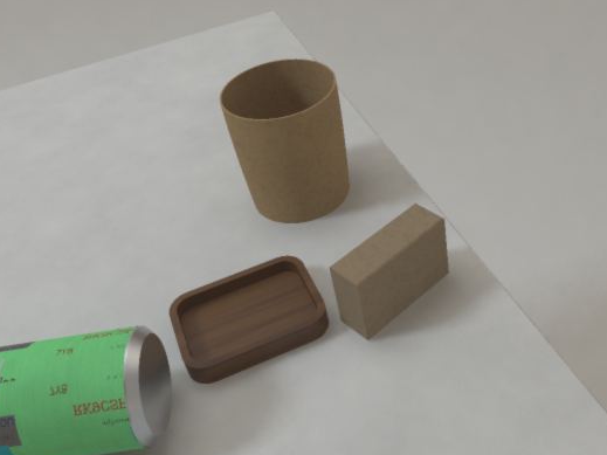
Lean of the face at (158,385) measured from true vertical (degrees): 0 deg
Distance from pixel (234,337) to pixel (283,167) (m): 0.099 m
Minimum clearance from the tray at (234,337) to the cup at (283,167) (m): 0.040 m
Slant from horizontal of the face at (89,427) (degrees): 71 deg
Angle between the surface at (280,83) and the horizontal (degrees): 89 deg
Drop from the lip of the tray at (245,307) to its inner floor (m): 0.008 m
